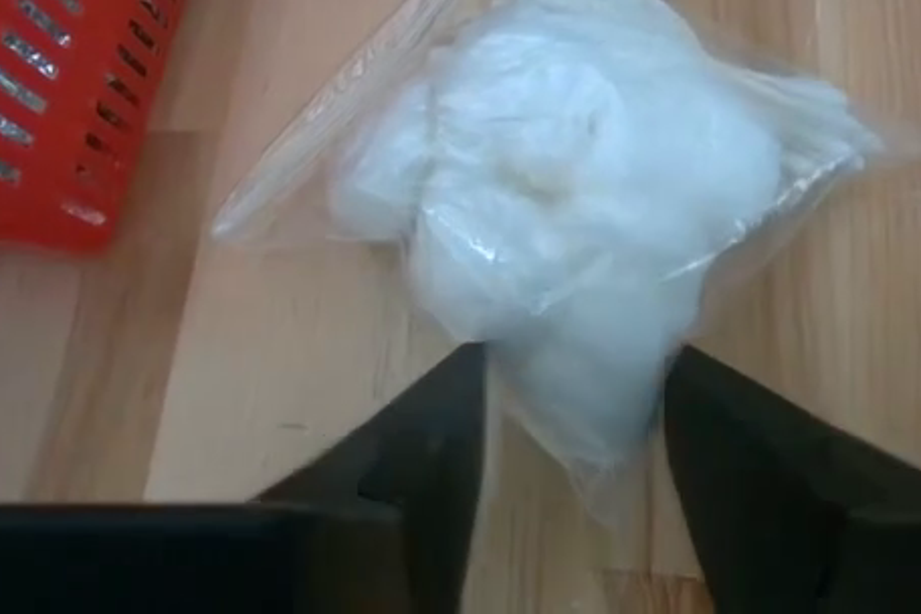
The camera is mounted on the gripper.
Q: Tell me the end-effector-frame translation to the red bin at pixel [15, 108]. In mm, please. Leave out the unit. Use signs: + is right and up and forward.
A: (-100, 41, 19)
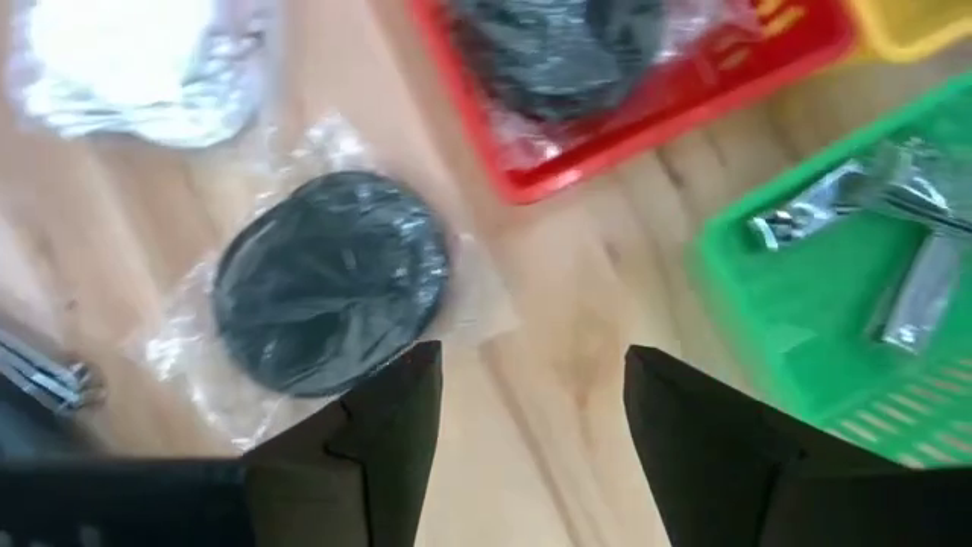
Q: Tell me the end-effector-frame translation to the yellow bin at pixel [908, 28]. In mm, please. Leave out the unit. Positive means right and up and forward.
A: (114, 73, 66)
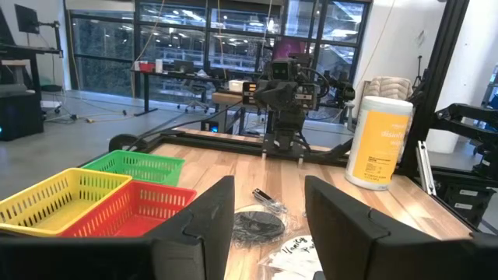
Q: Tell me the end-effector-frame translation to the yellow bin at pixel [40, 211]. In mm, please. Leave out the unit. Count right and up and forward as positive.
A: (-313, -160, 206)
